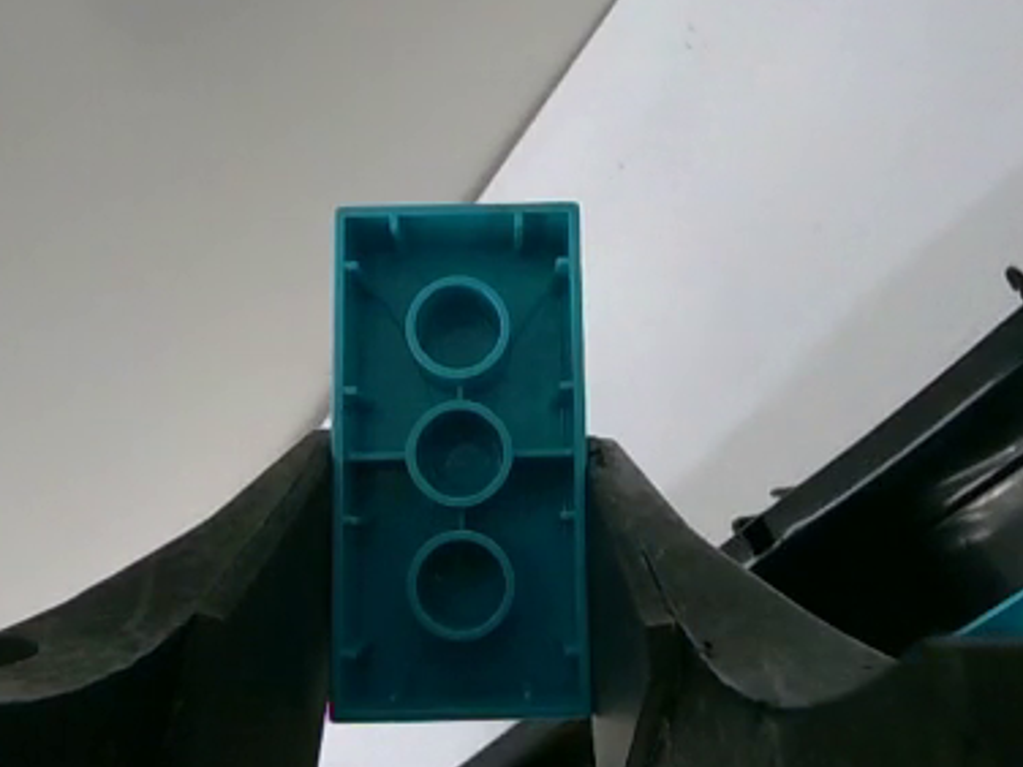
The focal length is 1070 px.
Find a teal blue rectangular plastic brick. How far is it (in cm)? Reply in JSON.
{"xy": [461, 618], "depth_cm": 12.9}
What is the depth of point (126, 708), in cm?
6.2
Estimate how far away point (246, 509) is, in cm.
11.2
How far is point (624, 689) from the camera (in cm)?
9.3
